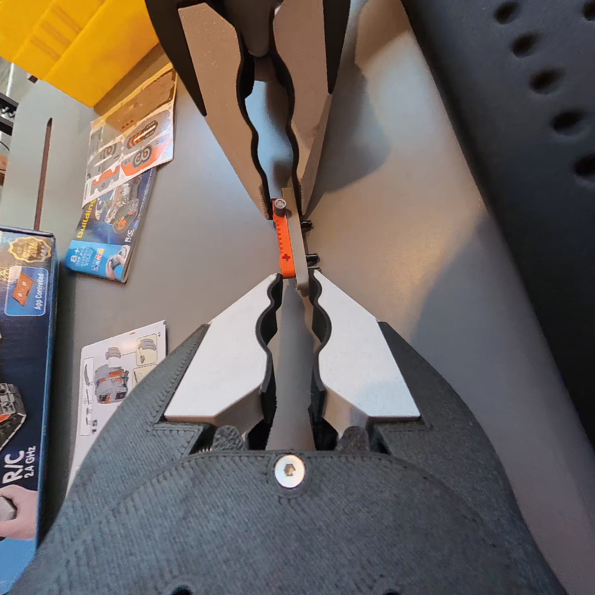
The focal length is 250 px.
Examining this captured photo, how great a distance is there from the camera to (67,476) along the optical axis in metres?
0.238

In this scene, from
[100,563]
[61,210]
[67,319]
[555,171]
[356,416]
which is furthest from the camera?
[61,210]

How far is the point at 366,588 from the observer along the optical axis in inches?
1.47

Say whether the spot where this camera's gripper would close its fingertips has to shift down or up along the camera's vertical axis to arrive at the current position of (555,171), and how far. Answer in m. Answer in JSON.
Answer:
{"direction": "up", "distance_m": 0.035}

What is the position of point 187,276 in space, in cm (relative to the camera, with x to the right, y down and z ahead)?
(-9.4, -1.8, 21.2)

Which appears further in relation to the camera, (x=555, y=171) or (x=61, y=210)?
(x=61, y=210)

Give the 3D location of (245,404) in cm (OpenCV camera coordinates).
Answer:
(-1.4, 2.9, 6.8)

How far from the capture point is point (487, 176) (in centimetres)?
11.9

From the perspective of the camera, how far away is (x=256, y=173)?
0.484ft

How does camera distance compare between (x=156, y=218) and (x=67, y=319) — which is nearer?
(x=156, y=218)

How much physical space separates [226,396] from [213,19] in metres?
0.166

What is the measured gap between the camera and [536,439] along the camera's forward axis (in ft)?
0.334

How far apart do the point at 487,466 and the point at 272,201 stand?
0.159 meters

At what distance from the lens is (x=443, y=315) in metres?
0.124

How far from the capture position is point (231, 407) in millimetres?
66

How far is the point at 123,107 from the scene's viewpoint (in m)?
0.314

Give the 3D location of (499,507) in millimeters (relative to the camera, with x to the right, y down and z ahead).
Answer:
(39, 41, 48)

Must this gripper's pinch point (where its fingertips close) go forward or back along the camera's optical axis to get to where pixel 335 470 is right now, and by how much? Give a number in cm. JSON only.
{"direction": "back", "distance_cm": 10.3}

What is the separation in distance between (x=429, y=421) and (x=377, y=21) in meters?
0.244

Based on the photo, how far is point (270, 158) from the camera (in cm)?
19.4

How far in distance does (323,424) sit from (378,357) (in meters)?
0.081

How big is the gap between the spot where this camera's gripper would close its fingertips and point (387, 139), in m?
0.100

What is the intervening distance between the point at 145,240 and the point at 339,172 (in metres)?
0.200

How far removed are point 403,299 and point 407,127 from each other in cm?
10.4

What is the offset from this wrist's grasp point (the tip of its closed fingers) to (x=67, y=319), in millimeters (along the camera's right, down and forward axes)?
(-267, 40, 137)

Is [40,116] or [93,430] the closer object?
[93,430]

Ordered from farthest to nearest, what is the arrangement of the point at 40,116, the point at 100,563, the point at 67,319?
the point at 40,116
the point at 67,319
the point at 100,563
